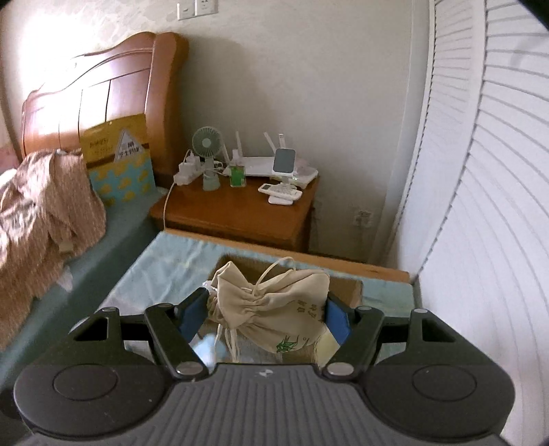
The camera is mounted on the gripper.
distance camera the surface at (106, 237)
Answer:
0.702m
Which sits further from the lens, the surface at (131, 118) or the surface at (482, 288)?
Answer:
The surface at (131, 118)
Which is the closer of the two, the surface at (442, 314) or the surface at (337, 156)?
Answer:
The surface at (442, 314)
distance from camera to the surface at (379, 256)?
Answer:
1.049m
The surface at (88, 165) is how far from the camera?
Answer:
0.695m
